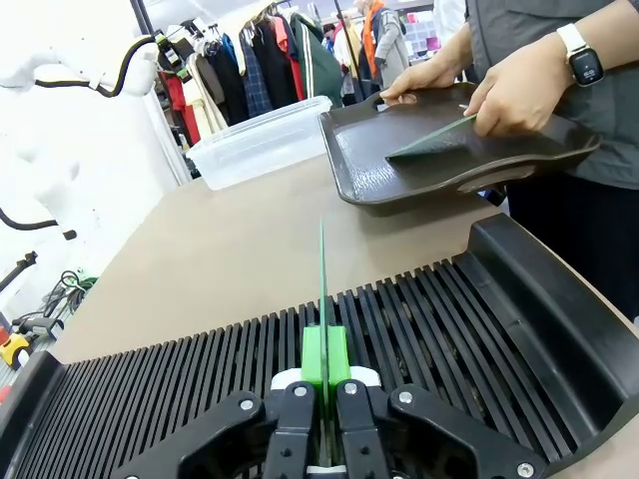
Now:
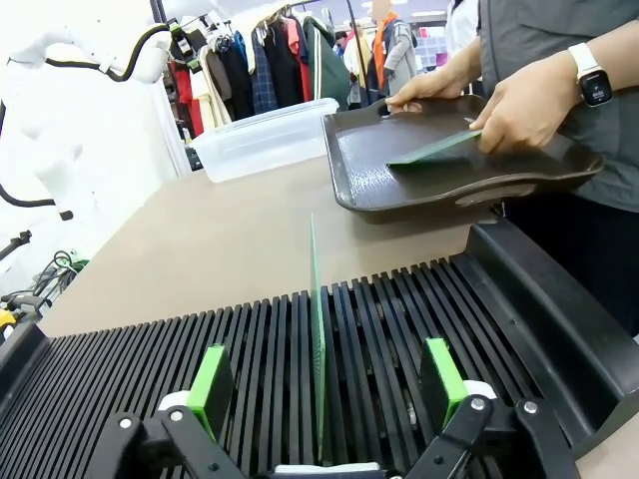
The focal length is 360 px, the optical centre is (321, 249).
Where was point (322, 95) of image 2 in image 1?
[316, 91]
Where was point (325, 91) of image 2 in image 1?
[318, 87]
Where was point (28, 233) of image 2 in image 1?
[33, 254]
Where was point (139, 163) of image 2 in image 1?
[138, 173]
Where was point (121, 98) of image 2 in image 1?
[114, 112]
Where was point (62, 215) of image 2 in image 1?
[65, 234]
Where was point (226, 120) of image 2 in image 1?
[221, 124]
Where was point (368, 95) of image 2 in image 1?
[361, 85]
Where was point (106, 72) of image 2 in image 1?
[96, 88]
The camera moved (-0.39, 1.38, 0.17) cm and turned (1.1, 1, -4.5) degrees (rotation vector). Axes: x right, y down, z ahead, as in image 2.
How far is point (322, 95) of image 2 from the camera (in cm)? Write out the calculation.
Same point in image 1: (316, 91)
Lens distortion: too large to triangulate
Depth by eye ≈ 171.3 cm
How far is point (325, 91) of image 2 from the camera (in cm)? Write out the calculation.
Same point in image 1: (318, 87)
Lens distortion: too large to triangulate
Depth by eye ≈ 171.4 cm
